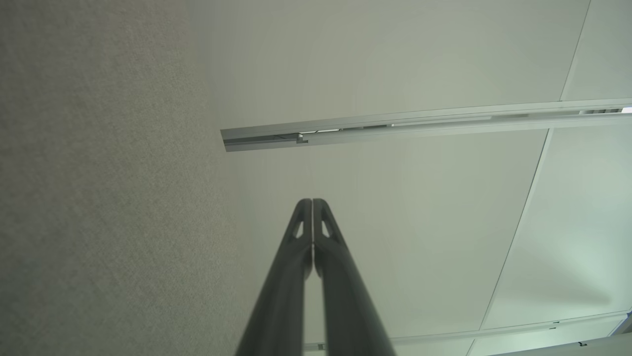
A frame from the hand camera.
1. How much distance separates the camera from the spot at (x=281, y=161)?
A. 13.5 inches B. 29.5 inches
B. 29.5 inches
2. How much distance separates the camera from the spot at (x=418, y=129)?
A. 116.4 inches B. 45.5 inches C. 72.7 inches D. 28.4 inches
D. 28.4 inches
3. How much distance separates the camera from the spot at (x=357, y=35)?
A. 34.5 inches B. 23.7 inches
B. 23.7 inches
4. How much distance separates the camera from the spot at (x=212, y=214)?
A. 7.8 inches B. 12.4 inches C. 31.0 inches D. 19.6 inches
B. 12.4 inches
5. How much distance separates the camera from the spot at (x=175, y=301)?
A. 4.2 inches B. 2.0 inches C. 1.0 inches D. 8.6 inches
D. 8.6 inches
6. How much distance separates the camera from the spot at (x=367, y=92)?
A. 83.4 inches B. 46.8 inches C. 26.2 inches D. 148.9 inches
C. 26.2 inches
